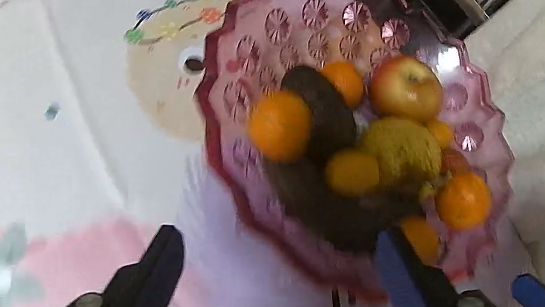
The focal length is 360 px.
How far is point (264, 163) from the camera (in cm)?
23.9
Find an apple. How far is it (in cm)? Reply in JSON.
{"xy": [406, 89], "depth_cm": 28.0}
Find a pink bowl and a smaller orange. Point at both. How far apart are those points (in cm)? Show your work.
Pink bowl: at (315, 20), depth ≈ 30.9 cm
Smaller orange: at (344, 75), depth ≈ 28.4 cm
Gap across the image ≈ 5.9 cm
Depth gap = 30.9 − 28.4 = 2.5 cm
Straight-line distance = √(gap across the image² + depth gap²) = √(5.9² + 2.5²) = 6.4 cm
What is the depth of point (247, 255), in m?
0.254
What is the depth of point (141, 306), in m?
0.080
